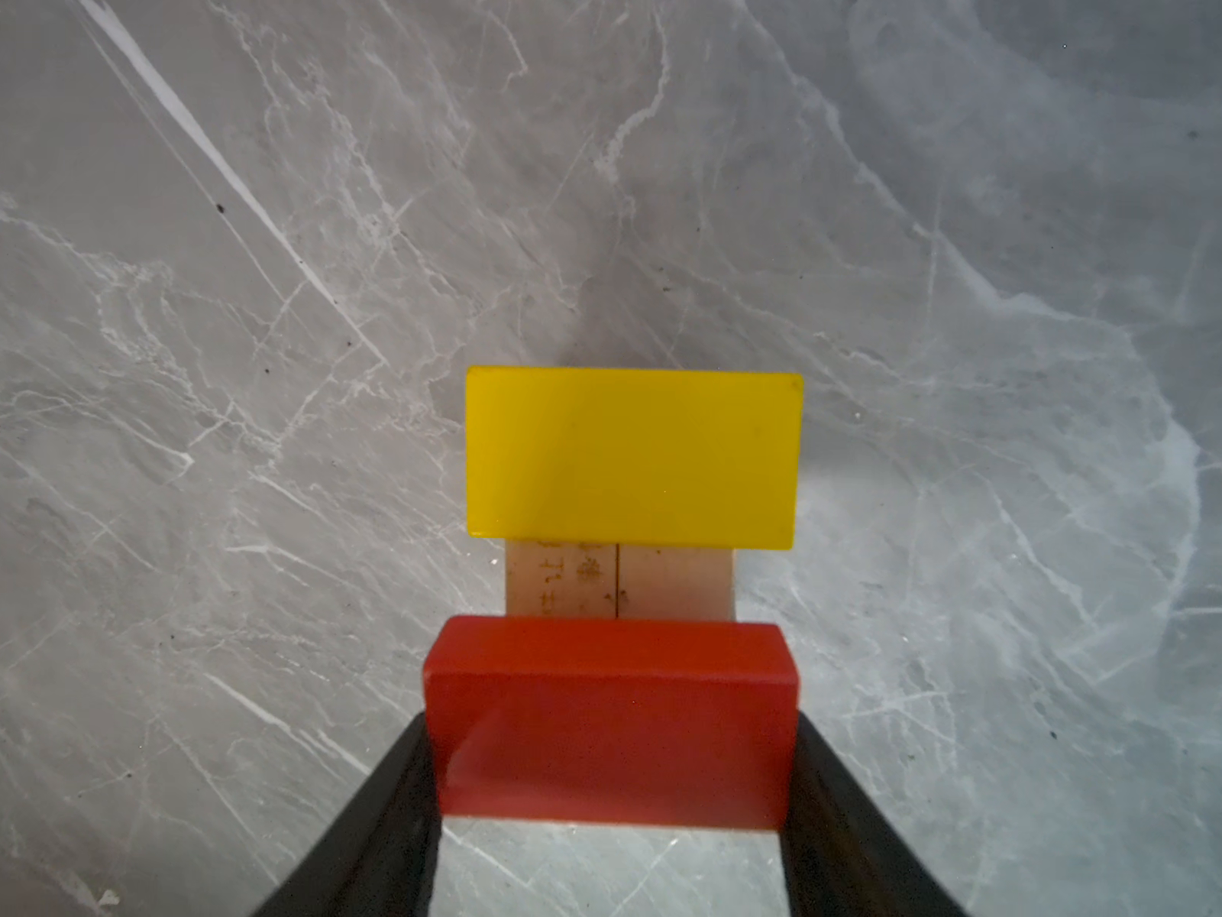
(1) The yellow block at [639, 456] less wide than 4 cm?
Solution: Yes
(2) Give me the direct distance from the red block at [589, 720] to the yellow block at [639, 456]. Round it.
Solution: 4 cm
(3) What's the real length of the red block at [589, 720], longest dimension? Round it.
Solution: 6 cm
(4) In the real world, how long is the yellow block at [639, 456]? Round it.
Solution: 6 cm
